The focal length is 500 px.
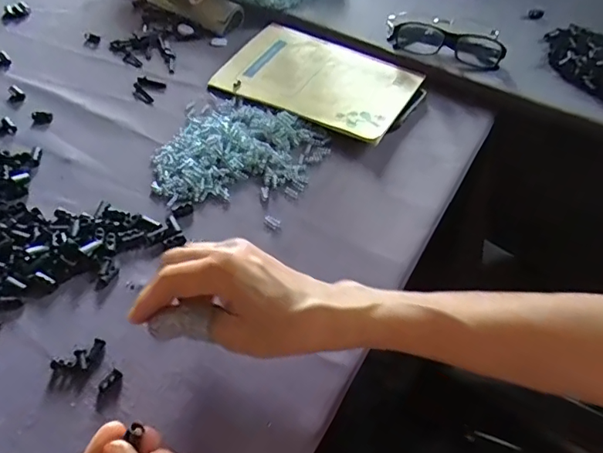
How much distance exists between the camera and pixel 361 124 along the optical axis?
52.0cm

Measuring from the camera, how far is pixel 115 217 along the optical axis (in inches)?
16.82

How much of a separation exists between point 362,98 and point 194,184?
20.9 centimetres

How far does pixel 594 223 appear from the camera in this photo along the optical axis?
0.621 metres

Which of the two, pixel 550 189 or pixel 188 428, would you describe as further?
pixel 550 189

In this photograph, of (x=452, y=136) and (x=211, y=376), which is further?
(x=452, y=136)

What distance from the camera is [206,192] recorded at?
0.456 metres

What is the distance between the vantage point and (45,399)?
32.8cm

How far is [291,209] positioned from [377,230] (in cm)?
7.9

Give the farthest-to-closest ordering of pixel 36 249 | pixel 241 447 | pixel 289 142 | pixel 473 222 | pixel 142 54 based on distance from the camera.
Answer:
pixel 473 222 → pixel 142 54 → pixel 289 142 → pixel 36 249 → pixel 241 447

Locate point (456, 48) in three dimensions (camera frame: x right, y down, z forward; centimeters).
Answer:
(18.7, -21.5, 60.6)

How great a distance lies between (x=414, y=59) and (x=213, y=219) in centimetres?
32.5

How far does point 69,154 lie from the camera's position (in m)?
0.484

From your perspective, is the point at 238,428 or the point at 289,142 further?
the point at 289,142

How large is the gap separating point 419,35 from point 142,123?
0.337m

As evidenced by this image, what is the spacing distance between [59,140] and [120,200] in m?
0.112

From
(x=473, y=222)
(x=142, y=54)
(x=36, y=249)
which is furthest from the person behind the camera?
(x=473, y=222)

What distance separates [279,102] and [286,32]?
146 mm

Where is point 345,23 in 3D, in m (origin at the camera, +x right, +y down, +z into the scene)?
(0.059, -0.271, 0.671)

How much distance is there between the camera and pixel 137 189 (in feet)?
1.503

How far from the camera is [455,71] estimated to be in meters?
0.587

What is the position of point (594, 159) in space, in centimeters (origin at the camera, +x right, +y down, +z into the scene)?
(32.6, -7.4, 55.8)

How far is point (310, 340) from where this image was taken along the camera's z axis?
29.4 centimetres
